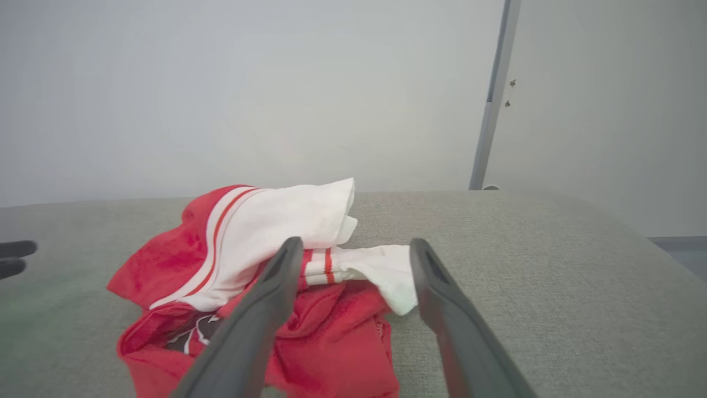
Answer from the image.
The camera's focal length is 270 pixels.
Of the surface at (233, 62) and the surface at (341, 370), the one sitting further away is the surface at (233, 62).
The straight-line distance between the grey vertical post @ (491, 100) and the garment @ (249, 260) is 0.492 m.
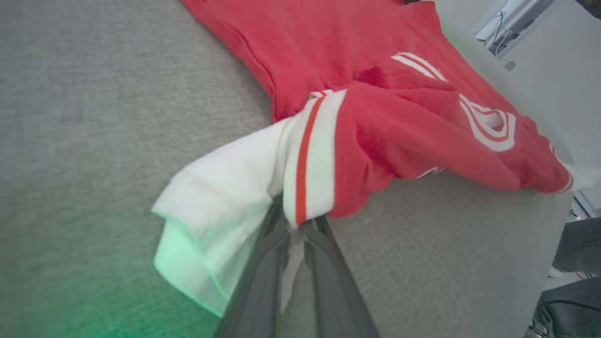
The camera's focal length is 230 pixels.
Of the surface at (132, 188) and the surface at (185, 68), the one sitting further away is the surface at (185, 68).
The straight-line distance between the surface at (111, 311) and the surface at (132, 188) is 0.043 m.
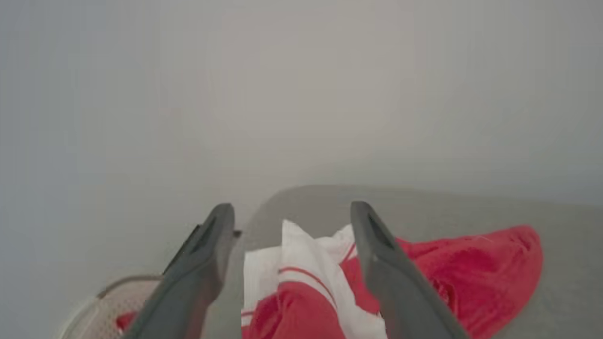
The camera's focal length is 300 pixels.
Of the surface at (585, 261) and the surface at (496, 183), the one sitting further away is the surface at (496, 183).
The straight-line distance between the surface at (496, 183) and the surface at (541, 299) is 0.237 m.
